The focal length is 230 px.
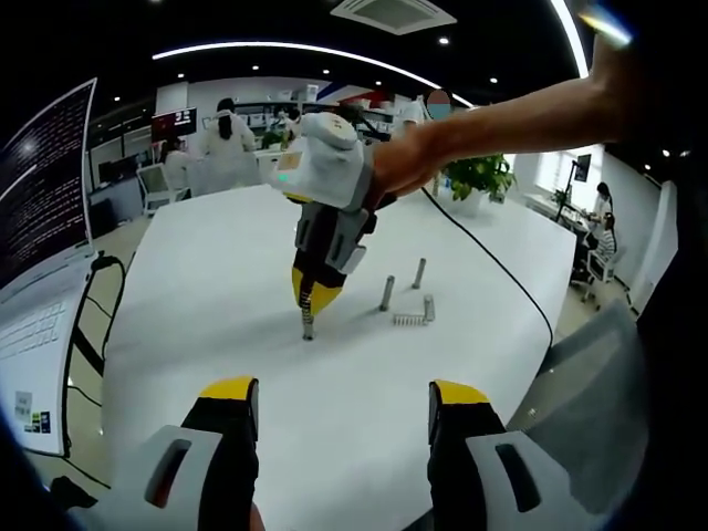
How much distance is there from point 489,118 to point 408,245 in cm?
40.8

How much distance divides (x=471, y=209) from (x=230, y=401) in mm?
1010

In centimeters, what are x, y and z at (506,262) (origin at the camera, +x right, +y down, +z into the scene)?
(44.2, -3.7, 54.5)

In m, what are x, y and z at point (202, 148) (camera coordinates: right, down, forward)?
(-1.527, -1.343, 1.850)

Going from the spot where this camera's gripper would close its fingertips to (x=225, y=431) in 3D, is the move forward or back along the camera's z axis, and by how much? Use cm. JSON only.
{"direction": "back", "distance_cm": 5.6}

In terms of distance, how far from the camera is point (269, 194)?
2.879 feet

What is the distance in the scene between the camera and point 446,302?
385 mm

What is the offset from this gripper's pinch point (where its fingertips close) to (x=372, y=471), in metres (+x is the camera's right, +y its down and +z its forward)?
(0.020, 0.126, 0.047)

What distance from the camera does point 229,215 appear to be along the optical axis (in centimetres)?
67.0

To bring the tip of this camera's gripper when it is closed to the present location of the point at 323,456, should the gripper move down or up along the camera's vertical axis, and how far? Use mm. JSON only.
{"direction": "down", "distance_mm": 114}

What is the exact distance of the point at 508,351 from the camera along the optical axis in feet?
0.95

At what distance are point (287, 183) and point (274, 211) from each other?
1.903ft

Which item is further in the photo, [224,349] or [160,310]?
[160,310]

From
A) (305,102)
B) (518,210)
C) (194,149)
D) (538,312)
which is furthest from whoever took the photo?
(305,102)

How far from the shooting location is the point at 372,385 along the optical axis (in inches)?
9.80

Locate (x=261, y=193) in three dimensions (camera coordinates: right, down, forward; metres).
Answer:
(-0.361, -0.348, 0.890)

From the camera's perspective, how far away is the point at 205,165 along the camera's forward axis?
0.98 m

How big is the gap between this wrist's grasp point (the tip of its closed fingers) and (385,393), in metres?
0.15

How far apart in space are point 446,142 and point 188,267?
0.50 metres

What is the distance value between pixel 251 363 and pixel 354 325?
0.496 feet

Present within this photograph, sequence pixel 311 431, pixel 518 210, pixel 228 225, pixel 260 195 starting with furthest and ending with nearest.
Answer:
pixel 518 210 → pixel 260 195 → pixel 228 225 → pixel 311 431

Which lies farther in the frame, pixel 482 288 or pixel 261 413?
pixel 482 288

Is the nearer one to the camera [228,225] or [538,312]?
[538,312]

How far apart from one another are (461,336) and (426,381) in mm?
106

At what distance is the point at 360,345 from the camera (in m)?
0.30

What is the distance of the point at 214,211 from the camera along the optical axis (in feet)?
2.29

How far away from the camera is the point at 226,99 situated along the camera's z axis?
167.7cm
